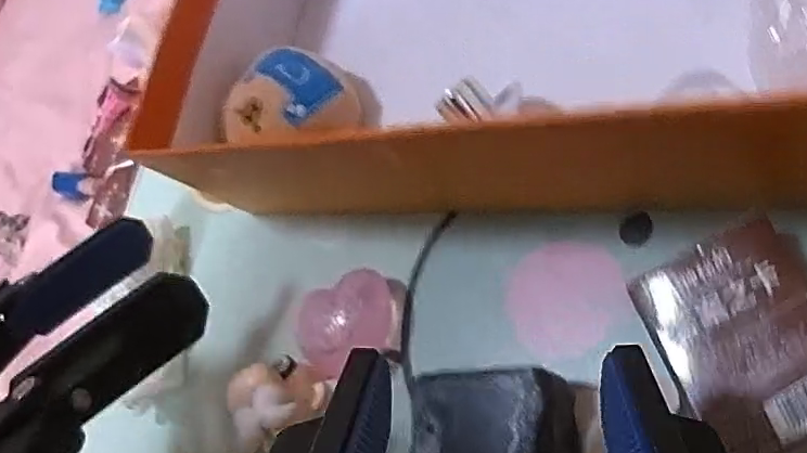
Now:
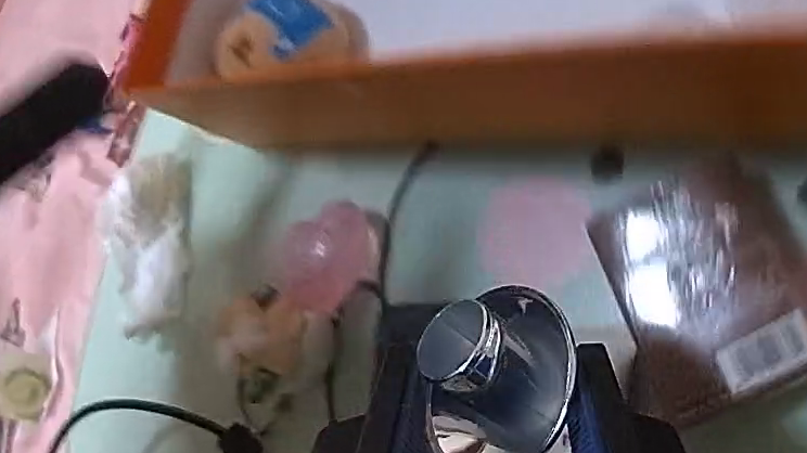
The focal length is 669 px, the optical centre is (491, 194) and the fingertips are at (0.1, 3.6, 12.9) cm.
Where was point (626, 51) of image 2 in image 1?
[655, 116]
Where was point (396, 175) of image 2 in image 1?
[416, 242]
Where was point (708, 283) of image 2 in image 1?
[752, 338]
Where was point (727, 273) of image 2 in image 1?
[770, 327]
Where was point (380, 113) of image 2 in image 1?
[397, 179]
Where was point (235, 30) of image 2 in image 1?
[243, 95]
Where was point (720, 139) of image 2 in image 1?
[748, 201]
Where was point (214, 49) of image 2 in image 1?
[221, 113]
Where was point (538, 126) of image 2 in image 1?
[563, 192]
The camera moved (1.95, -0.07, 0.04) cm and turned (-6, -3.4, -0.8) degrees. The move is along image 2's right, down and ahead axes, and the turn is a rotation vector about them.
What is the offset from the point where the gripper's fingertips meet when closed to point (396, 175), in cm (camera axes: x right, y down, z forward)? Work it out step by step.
In image 1: (416, 242)
Lens distortion: small
Without the rotation = (416, 242) rotated by (6, 3.4, 0.8) degrees = (456, 171)
Shift in x = 456 - 396 = 60 px
Pixels from centre = 456 - 491 = -35 px
Depth = (focal length * move right - pixels from centre * move ahead) / shift = (669 * 1.95 - (-35) * 0.04) / 60 = (1304.55 - (-1.4)) / 60 = 1305.95 / 60 = 21.8 cm
Right of the camera = (x - centre x) * depth / focal length = (396 - 491) * 21.8 / 669 = -3.1 cm
Down from the camera = (y - centre y) * depth / focal length = (175 - 194) * 21.8 / 669 = -0.6 cm
Offset = (right, down, depth) - fingertips = (-3.1, -0.6, 21.8) - (0.1, 3.6, 12.9) = (-3.2, -4.2, 8.9) cm
Between the fingers? no
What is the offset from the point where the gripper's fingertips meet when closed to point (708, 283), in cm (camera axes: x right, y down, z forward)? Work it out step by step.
In image 1: (752, 338)
Lens distortion: too large to triangulate
Depth by eye ~ 14.0 cm
Right of the camera ~ 4.8 cm
Down from the camera ~ 1.9 cm
Offset = (right, down, depth) - fingertips = (4.8, 1.9, 14.0) - (0.1, 3.6, 12.9) = (4.7, -1.7, 1.1) cm
Between the fingers? maybe
